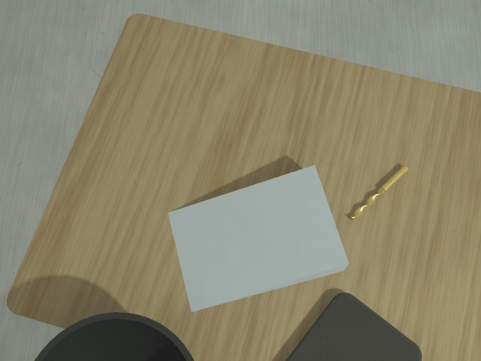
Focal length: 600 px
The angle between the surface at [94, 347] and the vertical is 32 degrees.
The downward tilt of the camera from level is 68 degrees.
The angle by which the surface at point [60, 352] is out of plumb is 21 degrees.
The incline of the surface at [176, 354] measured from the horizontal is 68 degrees.
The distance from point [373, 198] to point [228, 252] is 11 centimetres.
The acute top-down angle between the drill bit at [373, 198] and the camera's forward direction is 48 degrees.
